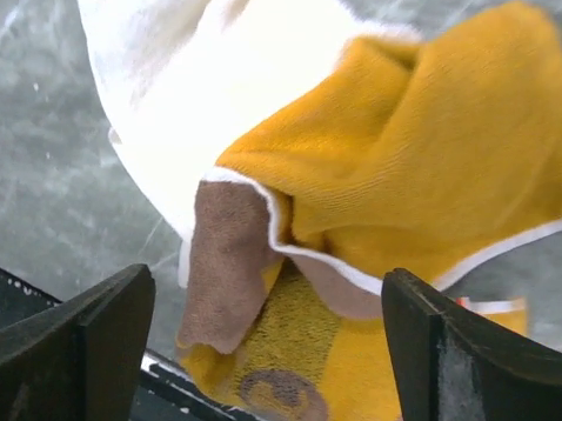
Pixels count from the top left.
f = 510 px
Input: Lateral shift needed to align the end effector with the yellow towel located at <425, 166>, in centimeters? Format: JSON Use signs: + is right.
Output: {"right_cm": 5.9}
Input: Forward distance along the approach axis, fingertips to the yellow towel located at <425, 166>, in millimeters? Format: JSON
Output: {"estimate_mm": 61}
